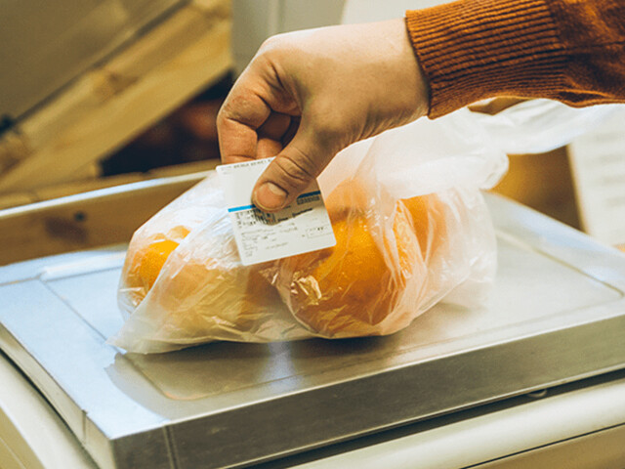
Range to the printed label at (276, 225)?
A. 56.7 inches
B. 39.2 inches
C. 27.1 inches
C
